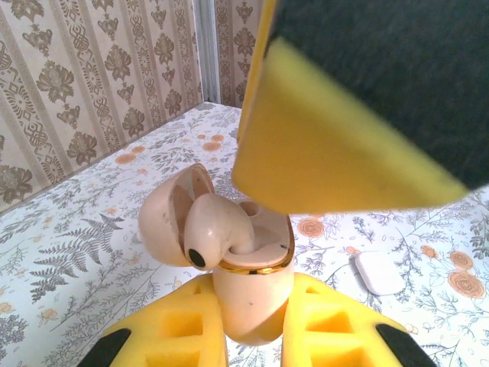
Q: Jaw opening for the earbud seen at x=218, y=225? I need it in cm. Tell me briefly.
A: About 1.7 centimetres across.
